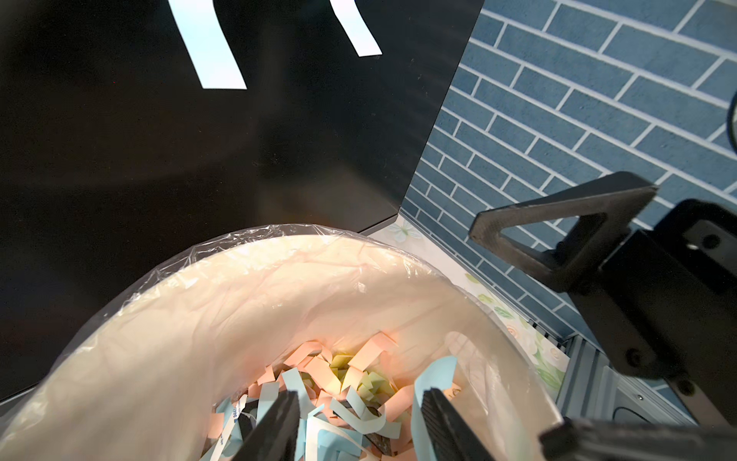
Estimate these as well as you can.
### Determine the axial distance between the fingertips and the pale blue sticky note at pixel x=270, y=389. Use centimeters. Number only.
11.9

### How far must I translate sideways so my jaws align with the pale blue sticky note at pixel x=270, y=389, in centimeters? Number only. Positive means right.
-9.7

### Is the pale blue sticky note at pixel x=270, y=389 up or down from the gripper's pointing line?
down

